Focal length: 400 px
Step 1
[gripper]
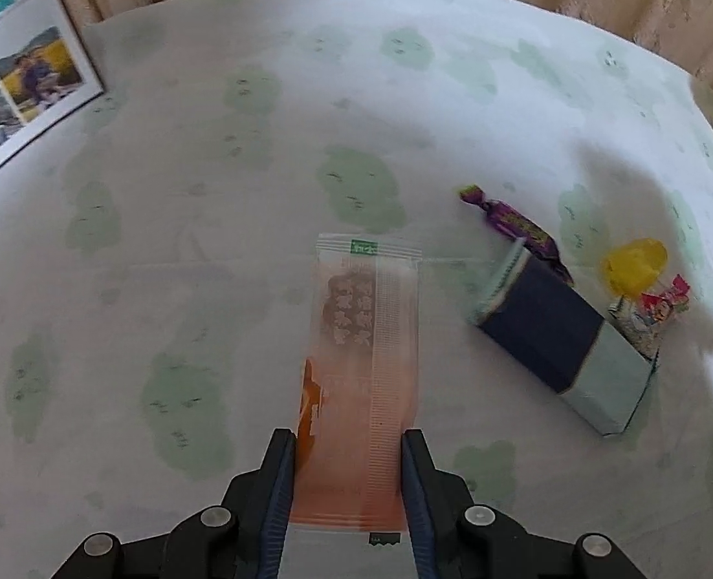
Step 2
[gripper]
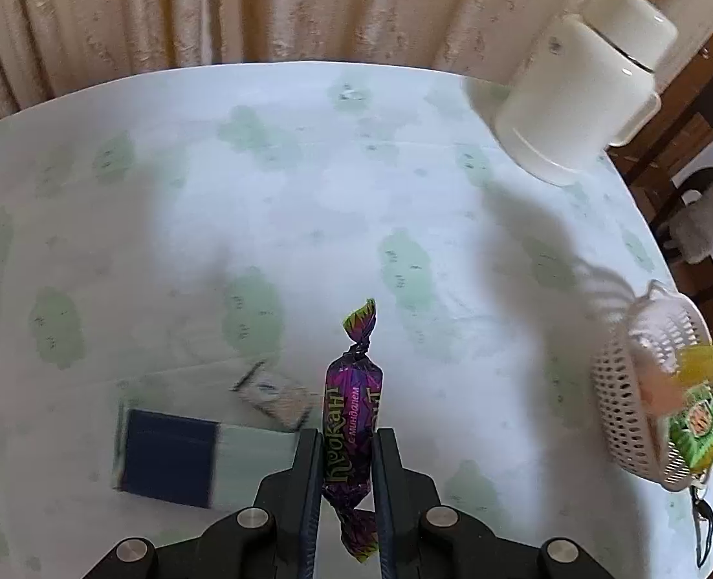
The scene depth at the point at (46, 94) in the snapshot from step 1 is 9.6 inches.
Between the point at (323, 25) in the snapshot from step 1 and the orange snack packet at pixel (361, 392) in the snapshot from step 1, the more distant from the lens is the point at (323, 25) in the snapshot from step 1.
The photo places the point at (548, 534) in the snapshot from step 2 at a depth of 9.5 inches.
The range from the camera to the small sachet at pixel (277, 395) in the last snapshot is 9.2 inches.
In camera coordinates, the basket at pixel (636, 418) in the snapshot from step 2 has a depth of 9.1 inches.
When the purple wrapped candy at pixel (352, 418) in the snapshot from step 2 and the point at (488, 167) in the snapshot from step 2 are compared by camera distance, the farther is the point at (488, 167) in the snapshot from step 2.
